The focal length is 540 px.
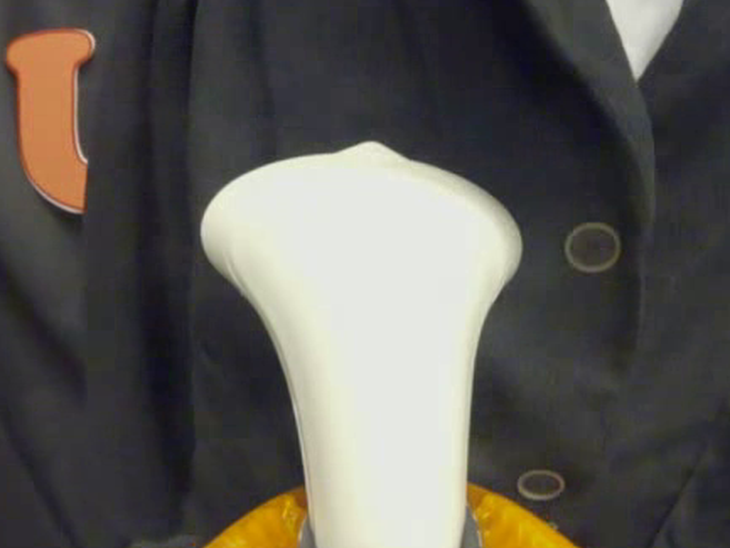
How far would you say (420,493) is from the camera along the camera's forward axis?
0.350ft

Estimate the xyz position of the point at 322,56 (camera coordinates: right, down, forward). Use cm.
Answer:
(-1.6, -8.8, 17.8)

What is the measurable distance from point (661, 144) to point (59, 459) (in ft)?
3.491

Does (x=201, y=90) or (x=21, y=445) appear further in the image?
(x=21, y=445)

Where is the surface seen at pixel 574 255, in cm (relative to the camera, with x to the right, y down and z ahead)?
(7.2, -0.7, 17.9)

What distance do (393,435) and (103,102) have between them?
203 millimetres

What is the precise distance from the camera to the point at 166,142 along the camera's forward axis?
21.0 centimetres

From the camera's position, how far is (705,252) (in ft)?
0.626

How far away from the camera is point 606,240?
174 millimetres

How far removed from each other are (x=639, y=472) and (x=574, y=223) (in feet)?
0.477

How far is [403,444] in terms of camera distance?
0.363ft

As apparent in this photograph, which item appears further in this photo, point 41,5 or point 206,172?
point 41,5

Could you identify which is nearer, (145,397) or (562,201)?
(562,201)

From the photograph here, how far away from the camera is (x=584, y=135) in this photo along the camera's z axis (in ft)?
0.544

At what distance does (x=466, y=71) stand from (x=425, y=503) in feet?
0.494

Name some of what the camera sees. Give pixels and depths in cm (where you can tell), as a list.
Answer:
- dark jacket (402, 27): 17.1 cm
- garment steamer (368, 331)

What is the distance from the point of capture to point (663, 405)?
0.208 meters

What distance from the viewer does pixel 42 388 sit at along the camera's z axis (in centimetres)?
80.8
